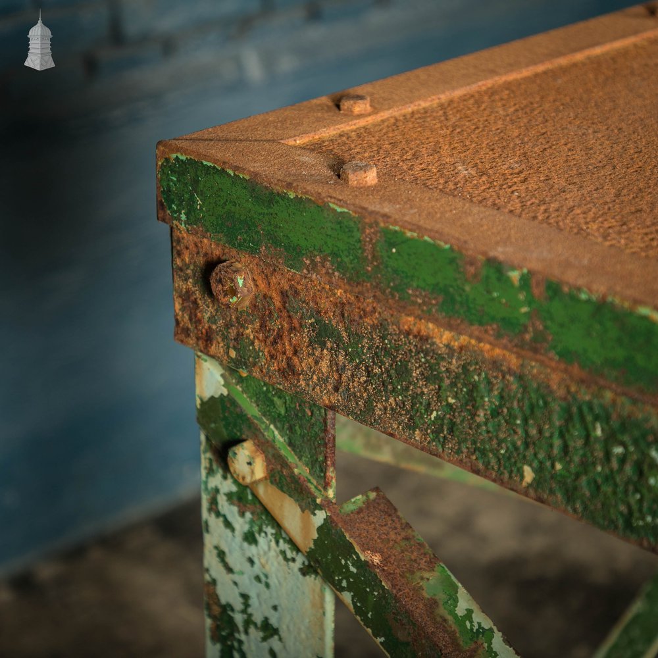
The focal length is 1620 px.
The distance between the lens and the bolt at column 231, row 285 is 61.0 centimeters.
The breadth of the bolt at column 231, row 285 is about 1.9 centimeters.
